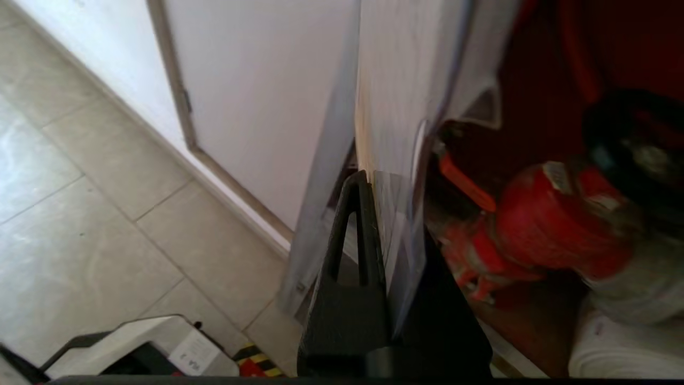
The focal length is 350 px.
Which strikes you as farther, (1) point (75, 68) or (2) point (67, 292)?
(1) point (75, 68)

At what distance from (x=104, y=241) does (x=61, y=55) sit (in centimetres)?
98.6

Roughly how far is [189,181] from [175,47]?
0.644 meters

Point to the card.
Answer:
(395, 107)

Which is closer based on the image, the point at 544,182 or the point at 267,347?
the point at 544,182

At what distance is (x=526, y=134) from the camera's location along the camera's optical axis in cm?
39.3

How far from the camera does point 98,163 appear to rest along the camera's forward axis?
4.606 ft

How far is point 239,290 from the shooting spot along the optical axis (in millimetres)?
1296

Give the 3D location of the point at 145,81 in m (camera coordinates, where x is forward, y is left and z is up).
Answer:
(1.150, 0.665, 0.373)

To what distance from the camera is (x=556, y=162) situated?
0.313 metres

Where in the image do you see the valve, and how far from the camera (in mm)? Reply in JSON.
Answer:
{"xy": [556, 213], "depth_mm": 300}

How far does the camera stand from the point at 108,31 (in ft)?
3.535

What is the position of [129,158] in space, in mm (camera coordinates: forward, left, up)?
(1439, 901, 149)

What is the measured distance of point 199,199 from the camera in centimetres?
141.9

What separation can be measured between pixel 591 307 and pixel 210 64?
89.6 cm

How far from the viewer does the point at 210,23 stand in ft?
2.451

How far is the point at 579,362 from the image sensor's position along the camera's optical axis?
0.383m

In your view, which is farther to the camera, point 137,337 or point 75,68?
point 75,68

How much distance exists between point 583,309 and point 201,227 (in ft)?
4.184
